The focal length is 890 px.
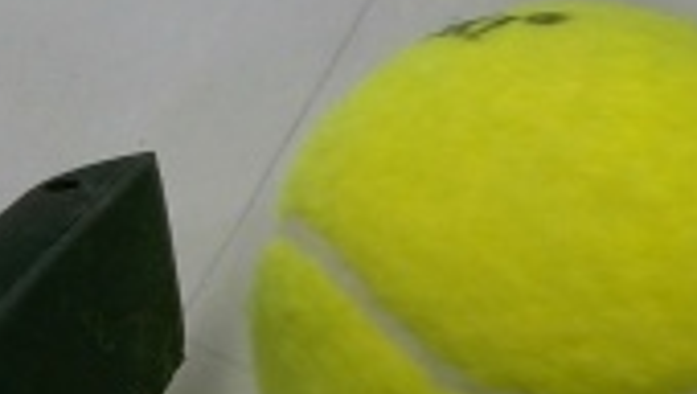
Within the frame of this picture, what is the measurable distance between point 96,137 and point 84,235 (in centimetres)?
5.7

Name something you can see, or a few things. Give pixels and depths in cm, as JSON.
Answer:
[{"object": "yellow tennis ball", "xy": [567, 322], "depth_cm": 6.5}]

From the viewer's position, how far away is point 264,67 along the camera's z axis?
0.148 meters

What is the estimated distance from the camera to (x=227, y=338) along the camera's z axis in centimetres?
12.4

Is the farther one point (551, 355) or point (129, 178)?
point (129, 178)

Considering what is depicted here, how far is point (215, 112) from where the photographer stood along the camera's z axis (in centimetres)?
14.2

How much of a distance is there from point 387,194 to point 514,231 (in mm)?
11

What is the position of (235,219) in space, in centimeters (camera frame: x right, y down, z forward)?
(-1.6, 0.3, 13.3)

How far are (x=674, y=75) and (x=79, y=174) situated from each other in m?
0.057

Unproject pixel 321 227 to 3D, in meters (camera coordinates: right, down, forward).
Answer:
(-0.002, 0.003, 0.078)

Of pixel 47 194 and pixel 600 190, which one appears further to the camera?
pixel 47 194

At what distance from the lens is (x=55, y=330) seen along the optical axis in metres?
0.077

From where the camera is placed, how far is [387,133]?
0.255 feet

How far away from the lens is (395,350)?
0.231 feet

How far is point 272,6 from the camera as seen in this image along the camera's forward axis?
6.08 inches

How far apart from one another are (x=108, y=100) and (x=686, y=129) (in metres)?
0.094

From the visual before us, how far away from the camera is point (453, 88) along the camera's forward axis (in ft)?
0.255

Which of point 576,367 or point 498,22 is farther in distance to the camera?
point 498,22
